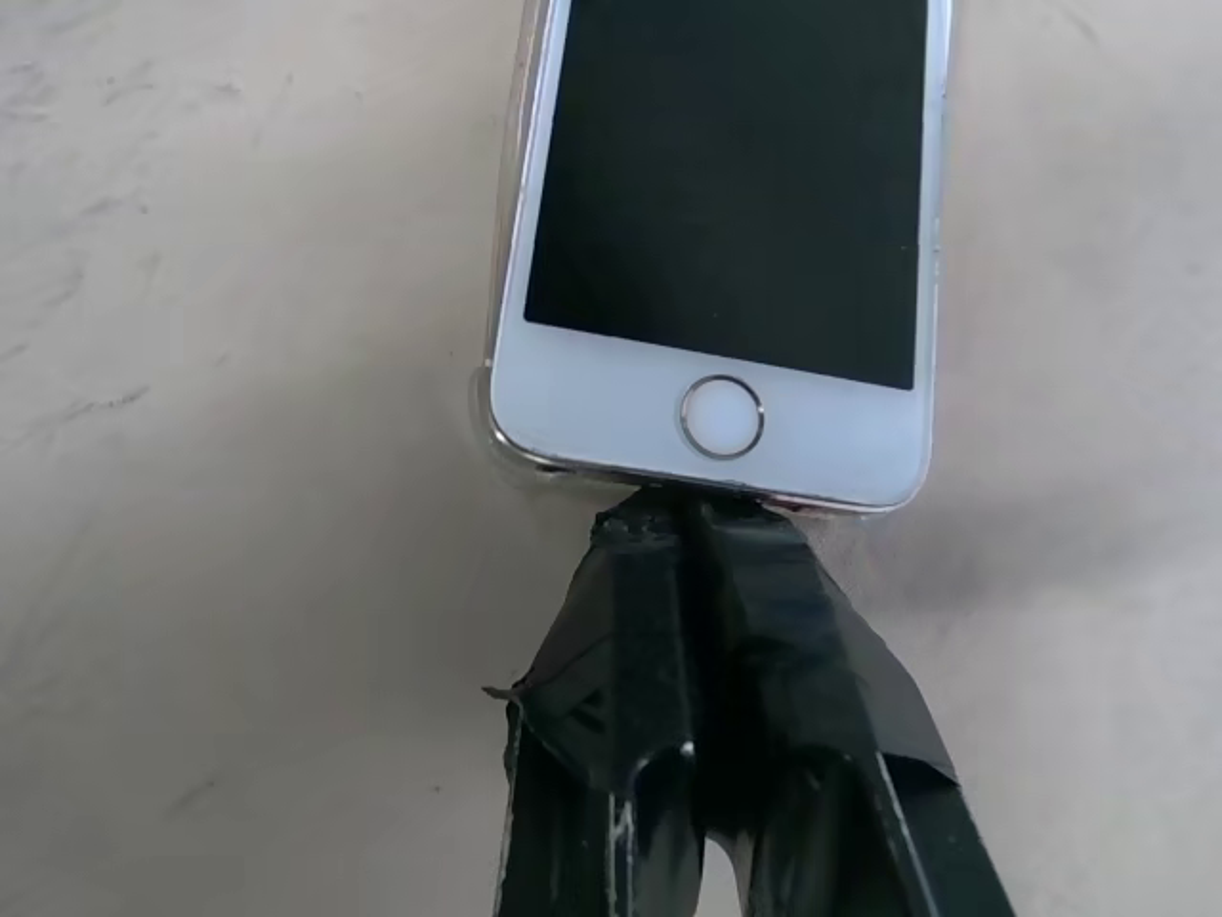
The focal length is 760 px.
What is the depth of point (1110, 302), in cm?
11.6
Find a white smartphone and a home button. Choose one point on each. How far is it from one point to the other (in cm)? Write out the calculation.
White smartphone: pixel (715, 295), depth ≈ 9.3 cm
Home button: pixel (722, 411), depth ≈ 9.2 cm
Difference across the image ≈ 1.4 cm
Depth difference = 9.3 − 9.2 = 0.1 cm
Distance = √(difference across the image² + depth difference²) = √(1.4² + 0.1²) = 1.4 cm
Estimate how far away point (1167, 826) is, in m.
0.11
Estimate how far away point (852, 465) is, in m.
0.10
